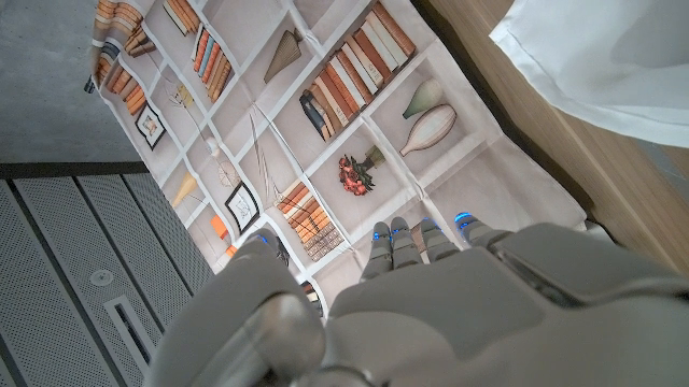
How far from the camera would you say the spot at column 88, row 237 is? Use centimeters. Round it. 111 cm
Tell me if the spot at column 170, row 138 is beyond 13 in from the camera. yes
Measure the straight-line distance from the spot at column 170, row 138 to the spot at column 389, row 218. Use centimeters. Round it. 70 cm
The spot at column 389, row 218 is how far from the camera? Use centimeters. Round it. 54 cm
